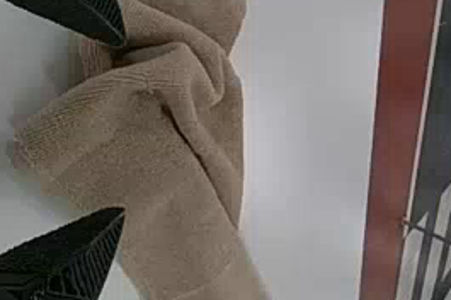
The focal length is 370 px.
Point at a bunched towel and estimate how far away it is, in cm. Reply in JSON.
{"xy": [160, 137], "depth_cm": 29.5}
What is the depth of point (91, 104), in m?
0.25
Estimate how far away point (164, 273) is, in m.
0.34
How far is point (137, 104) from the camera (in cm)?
27.9
